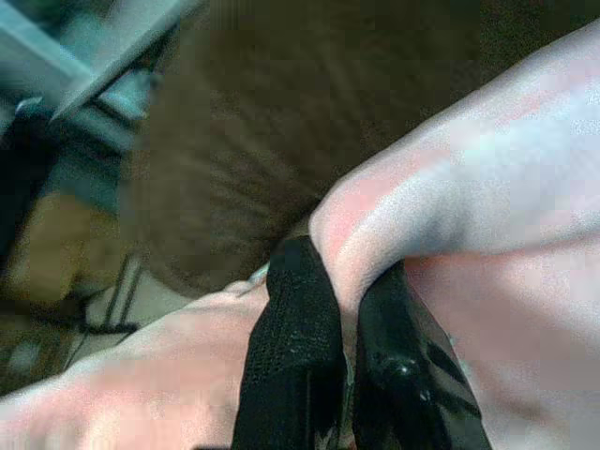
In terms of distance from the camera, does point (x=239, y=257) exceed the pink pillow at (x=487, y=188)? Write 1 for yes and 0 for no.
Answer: 1
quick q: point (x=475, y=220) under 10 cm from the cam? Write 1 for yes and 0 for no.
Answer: 1
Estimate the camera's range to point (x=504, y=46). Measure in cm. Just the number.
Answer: 38.5
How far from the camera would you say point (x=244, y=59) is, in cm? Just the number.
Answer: 55.1
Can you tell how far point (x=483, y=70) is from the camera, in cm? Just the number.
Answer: 41.8
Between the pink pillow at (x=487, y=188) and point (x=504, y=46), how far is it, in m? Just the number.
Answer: 0.395
